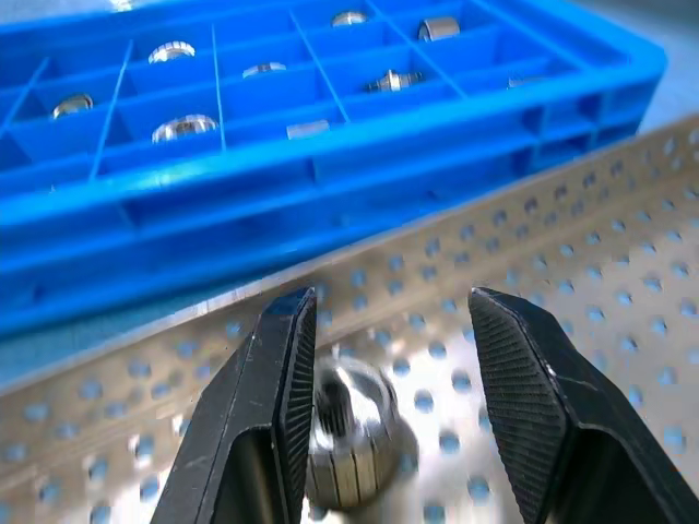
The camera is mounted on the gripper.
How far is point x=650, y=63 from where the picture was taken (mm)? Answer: 170 mm
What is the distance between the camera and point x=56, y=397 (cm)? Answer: 12.6 cm
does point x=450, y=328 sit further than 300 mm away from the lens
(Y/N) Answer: N
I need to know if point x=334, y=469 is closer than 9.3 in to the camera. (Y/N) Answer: Y
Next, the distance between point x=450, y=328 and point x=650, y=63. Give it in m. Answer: 0.134 m
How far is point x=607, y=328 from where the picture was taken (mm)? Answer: 151 mm
